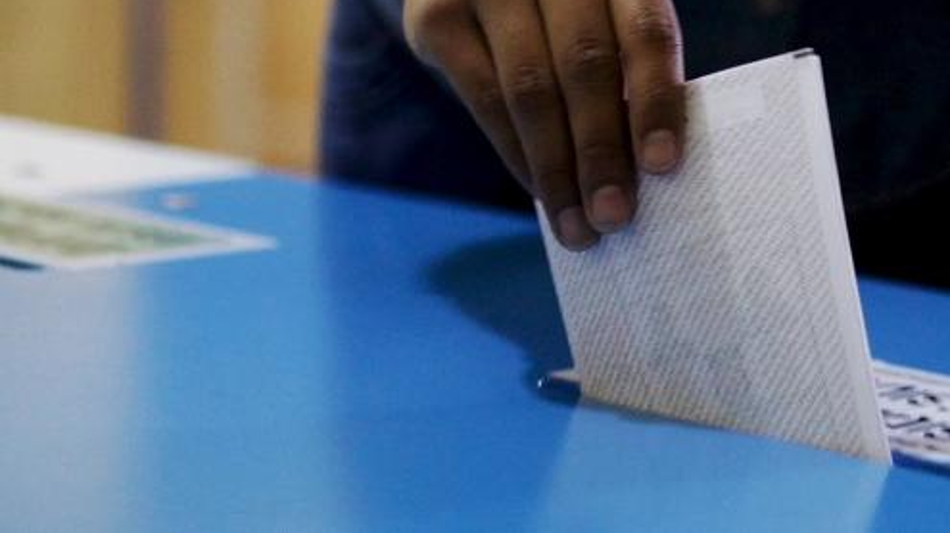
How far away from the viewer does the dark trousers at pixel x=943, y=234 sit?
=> 1.56 metres.
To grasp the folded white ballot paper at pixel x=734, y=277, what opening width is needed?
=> Something like 0.10 metres.
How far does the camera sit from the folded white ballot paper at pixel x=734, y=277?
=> Somewhere near 1.09 metres.
